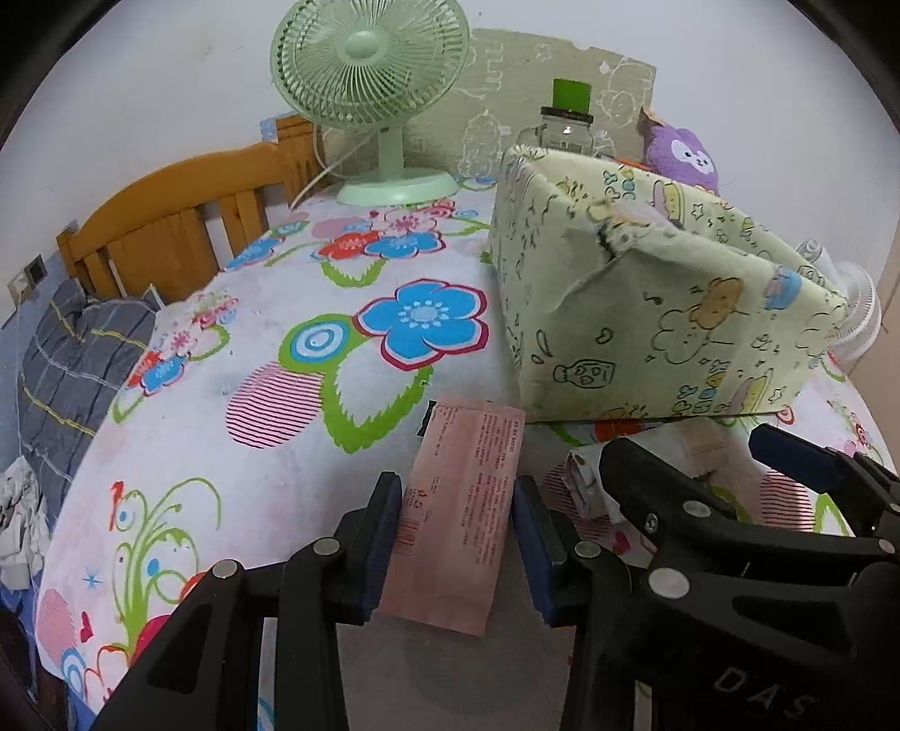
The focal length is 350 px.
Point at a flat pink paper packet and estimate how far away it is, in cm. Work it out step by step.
Location: (463, 509)
Opposite edges: (404, 502), (507, 525)
Apparent size = sqrt((507 - 404)^2 + (525 - 502)^2) = 106 px
Physical size: about 3.6 cm
Depth = focal length * physical size / apparent size = 350 * 3.6 / 106 = 11.9 cm
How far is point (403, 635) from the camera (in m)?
0.094
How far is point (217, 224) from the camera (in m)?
0.527
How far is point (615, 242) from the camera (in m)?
0.080
